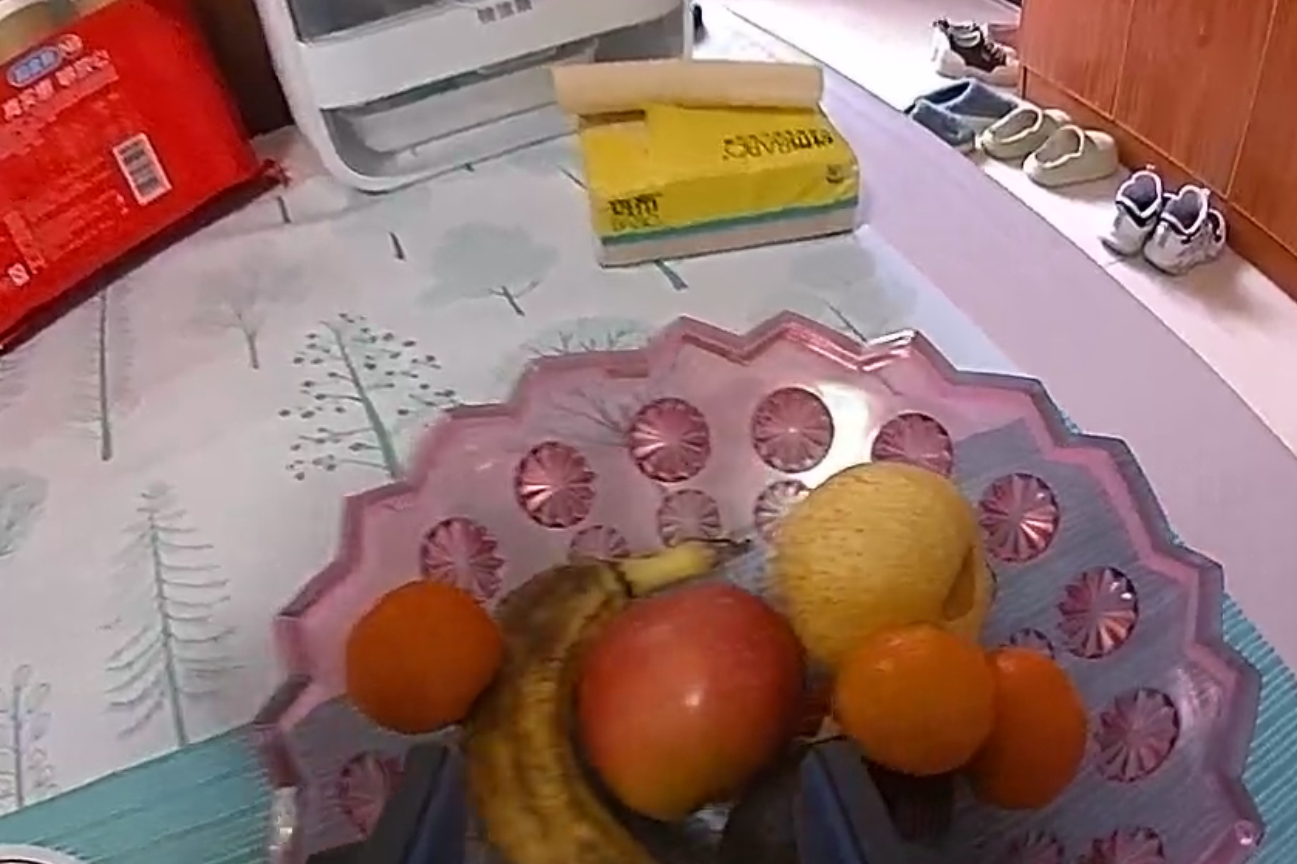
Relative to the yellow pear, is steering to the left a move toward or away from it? away from
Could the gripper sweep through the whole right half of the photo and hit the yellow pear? yes
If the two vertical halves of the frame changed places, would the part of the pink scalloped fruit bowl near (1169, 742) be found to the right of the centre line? no
